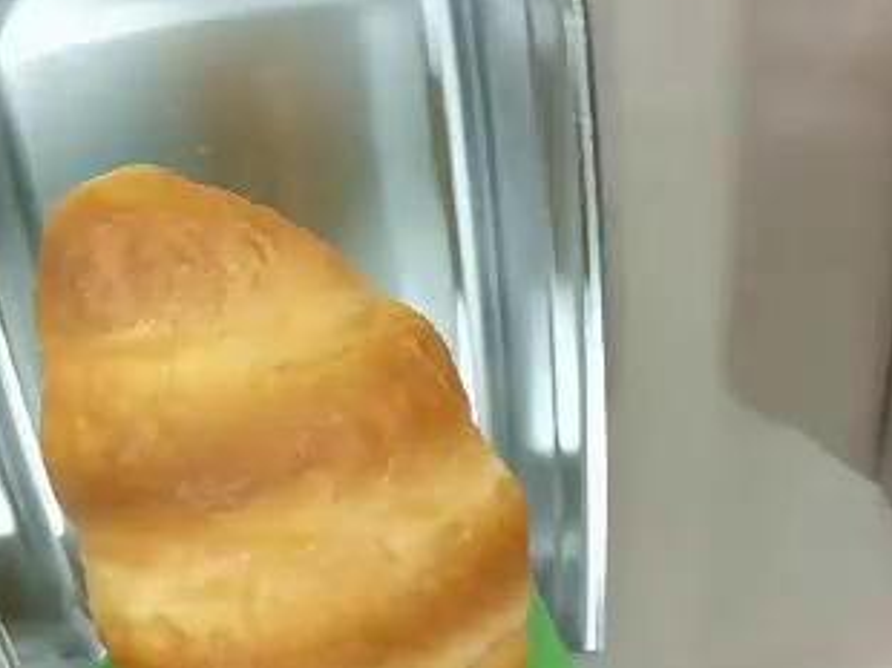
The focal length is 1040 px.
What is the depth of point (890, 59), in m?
0.218
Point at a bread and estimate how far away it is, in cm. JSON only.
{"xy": [300, 519], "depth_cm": 9.5}
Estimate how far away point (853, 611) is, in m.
0.284
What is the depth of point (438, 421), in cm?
10.3
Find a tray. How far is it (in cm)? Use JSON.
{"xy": [338, 35], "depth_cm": 20.1}
